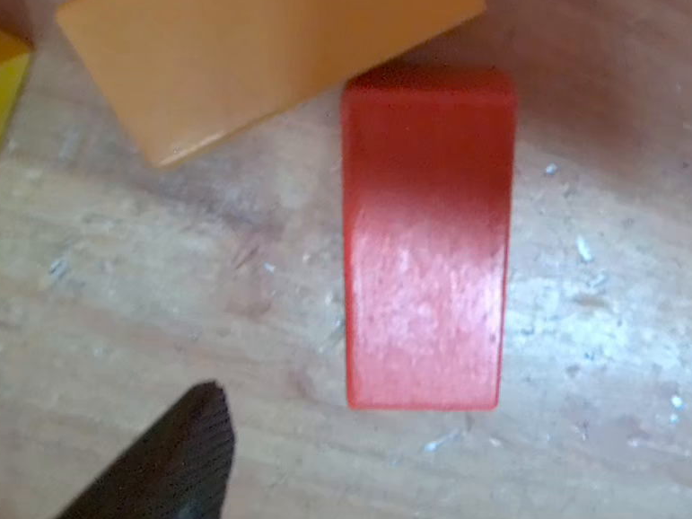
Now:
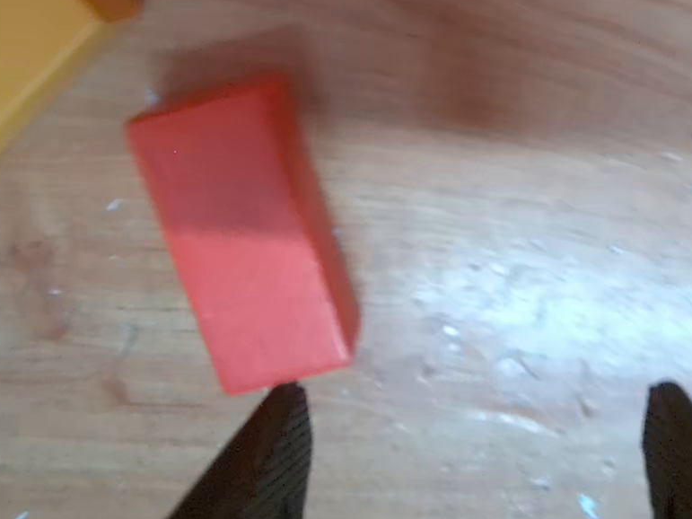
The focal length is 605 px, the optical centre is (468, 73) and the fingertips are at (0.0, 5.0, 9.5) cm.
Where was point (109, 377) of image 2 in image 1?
[298, 368]
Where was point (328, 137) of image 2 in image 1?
[631, 181]
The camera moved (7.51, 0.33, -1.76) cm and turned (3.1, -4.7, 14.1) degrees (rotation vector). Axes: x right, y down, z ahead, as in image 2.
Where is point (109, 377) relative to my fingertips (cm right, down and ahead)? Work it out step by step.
Match in image 1: (298, 368)
Lens distortion: small
Without the rotation = (298, 368) rotated by (-3.1, 4.7, -14.1) degrees = (427, 432)
Shift in x = 427 - 109 = 318 px
Pixels from centre = 427 - 468 = -41 px
Depth = (focal length · move right - pixels from centre · move ahead) / shift = (605 · 7.51 - (-41) · (-1.76)) / 318 = (4543.55 - 72.16) / 318 = 4471.39 / 318 = 14.1 cm
Right of the camera ≈ -8.4 cm
Down from the camera ≈ 6.7 cm
From the fingertips = (right, down, depth) - fingertips = (-8.4, 6.7, 14.1) - (0.0, 5.0, 9.5) = (-8.4, 1.7, 4.6) cm
Would the fingertips close on that exact spot? no
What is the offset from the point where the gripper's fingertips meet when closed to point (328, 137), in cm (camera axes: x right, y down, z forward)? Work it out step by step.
Match in image 1: (631, 181)
Lens distortion: small
Without the rotation = (631, 181) rotated by (-3.1, 4.7, -14.1) degrees = (714, 167)
Shift in x = 714 - 328 = 386 px
Pixels from centre = 714 - 468 = 246 px
Depth = (focal length · move right - pixels from centre · move ahead) / shift = (605 · 7.51 - 246 · (-1.76)) / 386 = (4543.55 - (-432.96)) / 386 = 4976.51 / 386 = 12.9 cm
Right of the camera = (x - centre x) · depth / focal length = (328 - 468) · 12.9 / 605 = -3.0 cm
Down from the camera = (y - centre y) · depth / focal length = (137 - 73) · 12.9 / 605 = 1.4 cm
From the fingertips = (right, down, depth) - fingertips = (-3.0, 1.4, 12.9) - (0.0, 5.0, 9.5) = (-3.0, -3.6, 3.4) cm
Would the fingertips close on that exact spot? no
